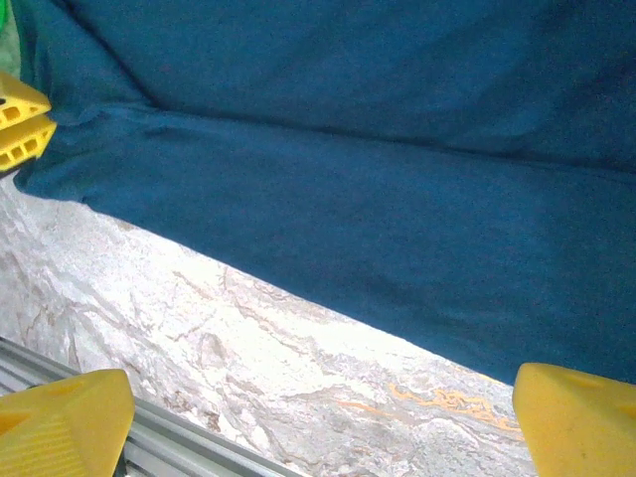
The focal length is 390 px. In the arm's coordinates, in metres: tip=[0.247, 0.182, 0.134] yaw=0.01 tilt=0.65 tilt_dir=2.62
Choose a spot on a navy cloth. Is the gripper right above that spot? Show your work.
Navy cloth: pixel (415, 164)
Going straight down, the gripper lands at: (451, 284)
Offset right in the image ≈ -0.018 m
Offset up in the image ≈ 0.058 m
Image right, in the arm's axes = (cos(yaw), sin(yaw)) = (cos(0.01), sin(0.01)) = (1.000, 0.010)
Image up, in the arm's axes = (-sin(yaw), cos(yaw)) = (-0.010, 1.000)
Move = offset right · image right + offset up · image up = -0.018 · (1.000, 0.010) + 0.058 · (-0.010, 1.000) = (-0.019, 0.058) m
Goal = tip + move = (0.247, 0.182) + (-0.019, 0.058) = (0.228, 0.240) m
Length of the move = √((-0.019)² + 0.058²) = 0.061 m
Lined up (within 0.02 m)? 0.061 ≥ 0.02, so no
